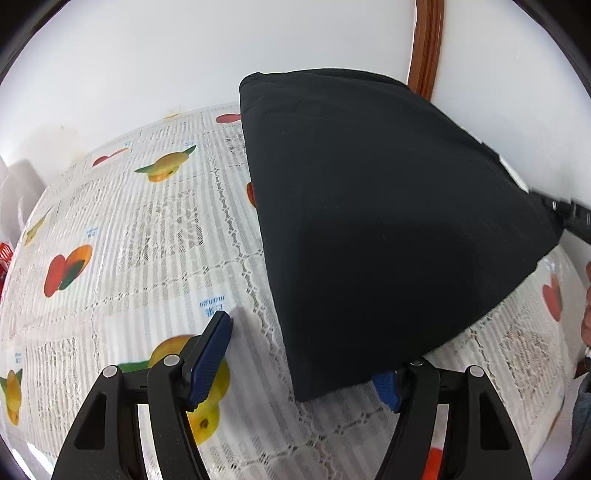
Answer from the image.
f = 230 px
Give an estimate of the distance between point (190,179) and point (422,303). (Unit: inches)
That's roughly 9.0 inches.
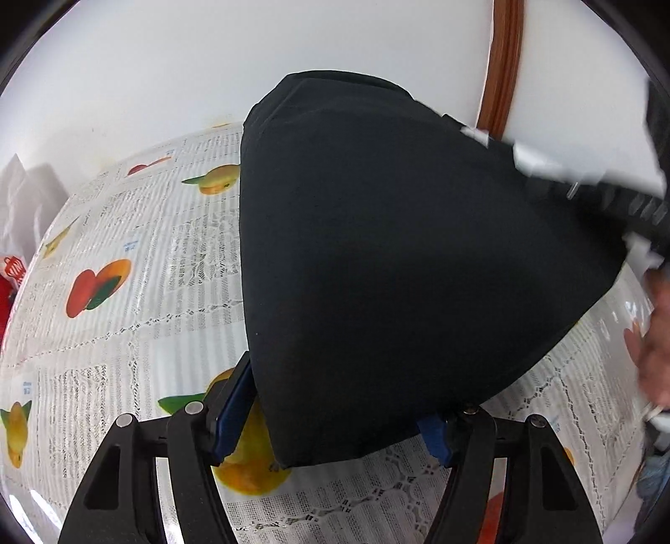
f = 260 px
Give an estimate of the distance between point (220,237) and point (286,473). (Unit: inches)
That's roughly 6.3 inches.
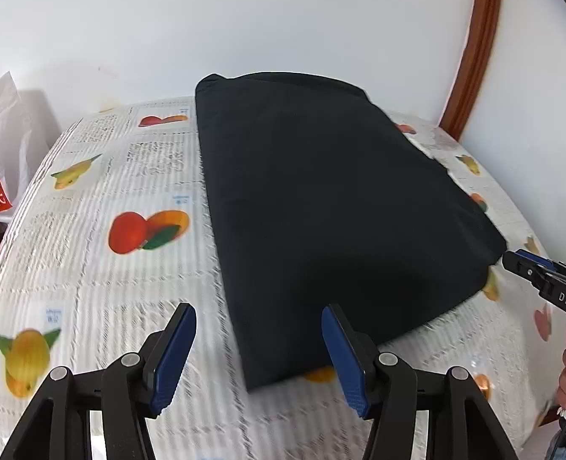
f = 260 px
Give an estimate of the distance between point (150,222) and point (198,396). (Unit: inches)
That's roughly 6.4 inches.
